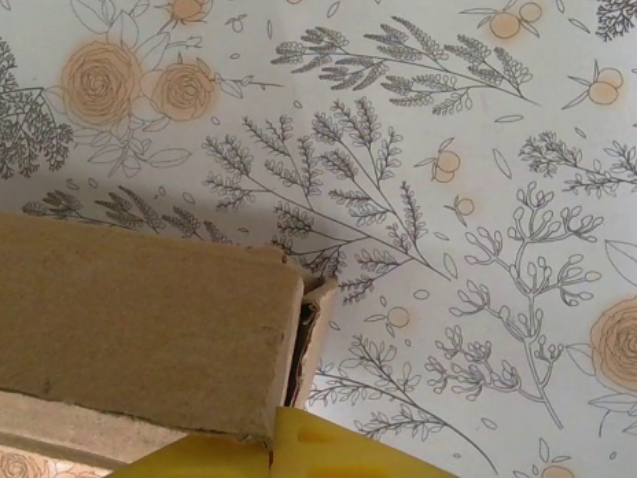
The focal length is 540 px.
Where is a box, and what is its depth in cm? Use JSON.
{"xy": [87, 344], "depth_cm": 8.6}
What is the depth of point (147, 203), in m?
0.250
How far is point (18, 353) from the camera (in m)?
0.085
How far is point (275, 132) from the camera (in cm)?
23.8
